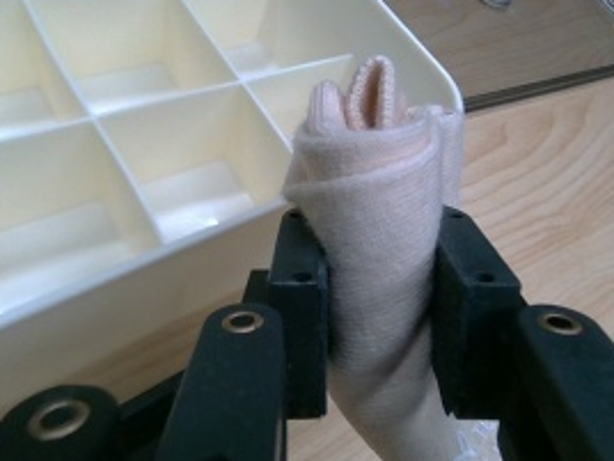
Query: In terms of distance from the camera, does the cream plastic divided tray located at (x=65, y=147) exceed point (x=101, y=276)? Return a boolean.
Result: True
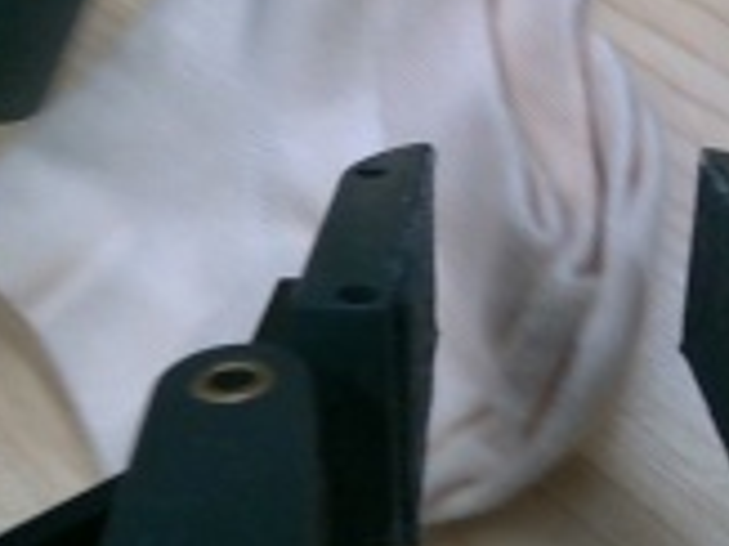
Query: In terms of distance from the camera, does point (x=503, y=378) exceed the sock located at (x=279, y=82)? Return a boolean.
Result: False
